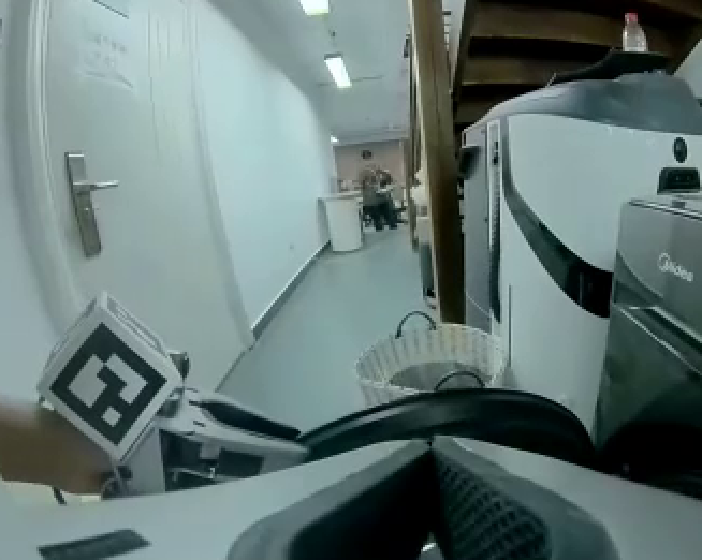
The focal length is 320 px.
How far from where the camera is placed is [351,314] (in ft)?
7.744

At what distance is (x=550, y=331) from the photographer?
2.033ft

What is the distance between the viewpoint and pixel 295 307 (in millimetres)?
2690

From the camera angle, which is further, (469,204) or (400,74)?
(400,74)

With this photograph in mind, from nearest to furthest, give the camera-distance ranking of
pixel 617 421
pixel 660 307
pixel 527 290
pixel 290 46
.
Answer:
pixel 660 307 → pixel 617 421 → pixel 527 290 → pixel 290 46

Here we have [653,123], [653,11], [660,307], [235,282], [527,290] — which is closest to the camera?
[660,307]

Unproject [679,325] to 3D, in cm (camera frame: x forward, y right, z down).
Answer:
(18.7, 27.7, 4.1)

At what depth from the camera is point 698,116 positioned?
15.92 inches

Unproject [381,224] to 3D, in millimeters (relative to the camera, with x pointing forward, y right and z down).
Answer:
(4336, 388, -752)

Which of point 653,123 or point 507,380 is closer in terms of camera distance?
point 653,123

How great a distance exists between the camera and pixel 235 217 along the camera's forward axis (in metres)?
2.201

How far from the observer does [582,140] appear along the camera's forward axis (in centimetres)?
47.6

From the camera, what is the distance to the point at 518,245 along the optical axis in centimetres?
68.5

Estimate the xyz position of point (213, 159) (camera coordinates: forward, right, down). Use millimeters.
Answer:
(1960, -868, -726)

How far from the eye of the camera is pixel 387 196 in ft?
13.511

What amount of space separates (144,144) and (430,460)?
67.79 inches

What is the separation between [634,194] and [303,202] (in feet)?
11.384

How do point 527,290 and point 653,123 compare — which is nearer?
point 653,123

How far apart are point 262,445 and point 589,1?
1753 millimetres

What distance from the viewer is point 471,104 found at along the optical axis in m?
1.463

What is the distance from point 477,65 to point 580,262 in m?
1.238

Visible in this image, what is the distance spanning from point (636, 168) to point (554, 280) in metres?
0.283

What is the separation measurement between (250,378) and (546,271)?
1.657 meters
